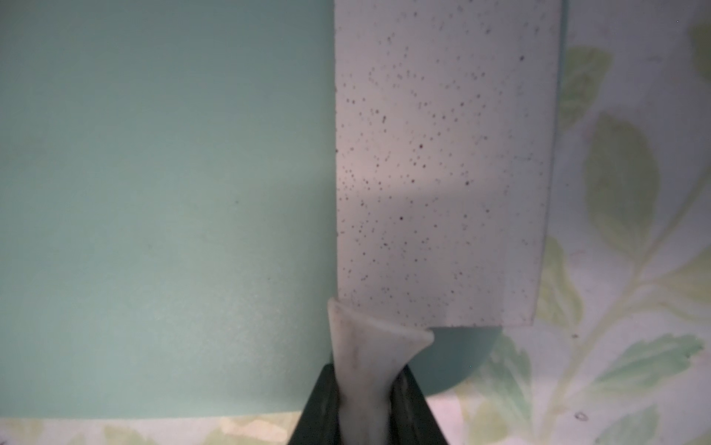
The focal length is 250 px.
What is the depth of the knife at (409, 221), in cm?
8.9
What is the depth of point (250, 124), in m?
0.085
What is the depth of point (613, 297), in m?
0.098
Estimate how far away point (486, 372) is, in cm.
10.4
